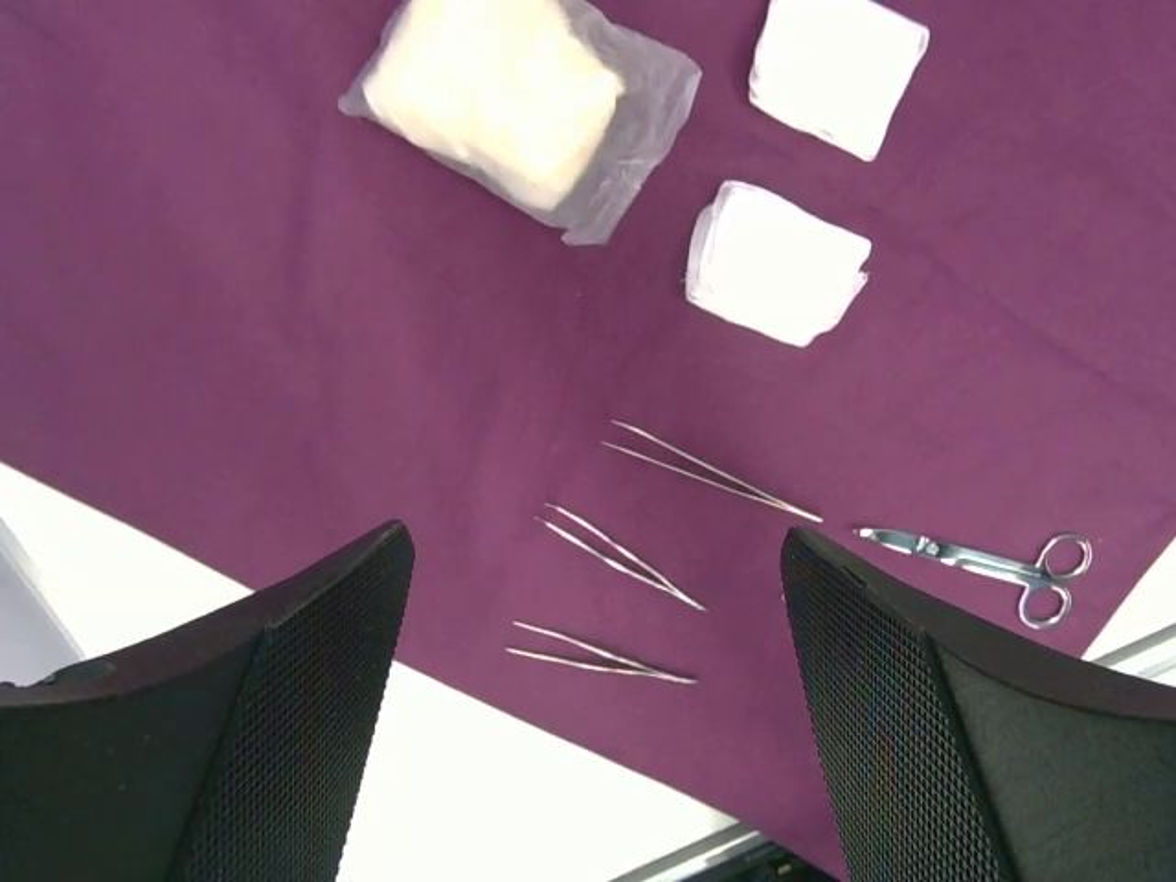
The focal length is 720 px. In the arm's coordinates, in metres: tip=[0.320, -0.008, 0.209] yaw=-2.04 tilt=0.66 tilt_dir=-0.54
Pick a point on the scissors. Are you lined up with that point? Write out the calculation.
Scissors: at (1035, 577)
Where the gripper would land if lowered vertically: (575, 405)
Gap right in the image ~ 0.248 m
Gap up in the image ~ -0.093 m
Image right, in the arm's axes = (cos(yaw), sin(yaw)) = (cos(-2.04), sin(-2.04)) = (-0.452, -0.892)
Image up, in the arm's axes = (-sin(yaw), cos(yaw)) = (0.892, -0.452)
Move = gap right * image right + gap up * image up = 0.248 * (-0.452, -0.892) + (-0.093) * (0.892, -0.452) = (-0.195, -0.179) m
Target = tip + move = (0.320, -0.008) + (-0.195, -0.179) = (0.125, -0.187) m
Distance to move = sqrt((-0.195)**2 + (-0.179)**2) = 0.265 m
Lined up (within 0.02 m)? 0.265 >= 0.02, so no
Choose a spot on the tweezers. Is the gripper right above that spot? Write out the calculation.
Tweezers: at (631, 669)
Where the gripper would land if lowered vertically: (575, 405)
Gap right in the image ~ 0.030 m
Gap up in the image ~ -0.141 m
Image right, in the arm's axes = (cos(yaw), sin(yaw)) = (cos(-2.04), sin(-2.04)) = (-0.452, -0.892)
Image up, in the arm's axes = (-sin(yaw), cos(yaw)) = (0.892, -0.452)
Move = gap right * image right + gap up * image up = 0.030 * (-0.452, -0.892) + (-0.141) * (0.892, -0.452) = (-0.139, 0.037) m
Target = tip + move = (0.320, -0.008) + (-0.139, 0.037) = (0.181, 0.029) m
Distance to move = sqrt((-0.139)**2 + 0.037**2) = 0.144 m
Lined up (within 0.02 m)? 0.144 >= 0.02, so no
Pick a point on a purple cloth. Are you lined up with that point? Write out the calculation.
Purple cloth: at (283, 335)
Where the gripper would land if lowered vertically: (575, 405)
Gap right in the image ~ -0.132 m
Gap up in the image ~ 0.033 m
Image right, in the arm's axes = (cos(yaw), sin(yaw)) = (cos(-2.04), sin(-2.04)) = (-0.452, -0.892)
Image up, in the arm's axes = (-sin(yaw), cos(yaw)) = (0.892, -0.452)
Move = gap right * image right + gap up * image up = -0.132 * (-0.452, -0.892) + 0.033 * (0.892, -0.452) = (0.089, 0.103) m
Target = tip + move = (0.320, -0.008) + (0.089, 0.103) = (0.409, 0.095) m
Distance to move = sqrt(0.089**2 + 0.103**2) = 0.136 m
Lined up (within 0.02 m)? 0.136 >= 0.02, so no
